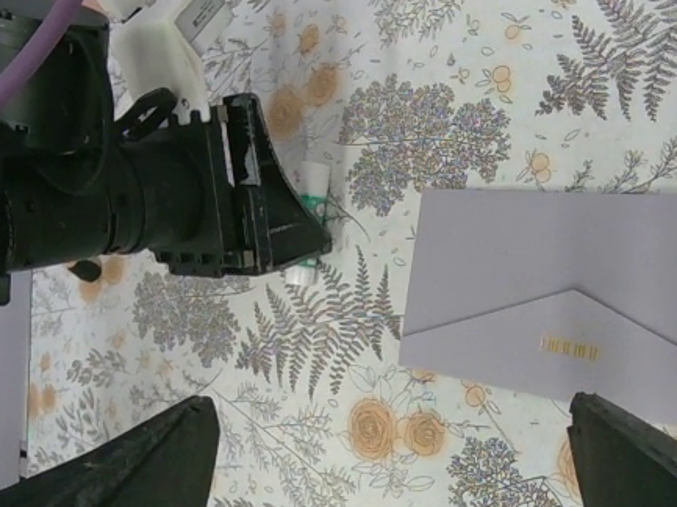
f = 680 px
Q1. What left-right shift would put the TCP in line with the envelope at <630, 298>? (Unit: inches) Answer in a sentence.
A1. The off-center distance of the envelope at <630, 298> from the gripper centerline is 4.6 in to the right.

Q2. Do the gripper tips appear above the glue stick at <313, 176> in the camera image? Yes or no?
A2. No.

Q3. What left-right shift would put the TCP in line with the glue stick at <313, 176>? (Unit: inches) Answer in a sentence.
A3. The off-center distance of the glue stick at <313, 176> from the gripper centerline is 2.2 in to the left.

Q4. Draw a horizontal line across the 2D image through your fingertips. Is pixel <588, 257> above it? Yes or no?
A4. Yes.

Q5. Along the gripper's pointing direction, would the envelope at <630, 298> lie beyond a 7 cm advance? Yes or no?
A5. Yes

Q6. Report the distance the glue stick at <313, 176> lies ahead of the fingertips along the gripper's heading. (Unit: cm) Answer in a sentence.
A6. The axial distance from the jaws to the glue stick at <313, 176> is 30.3 cm.

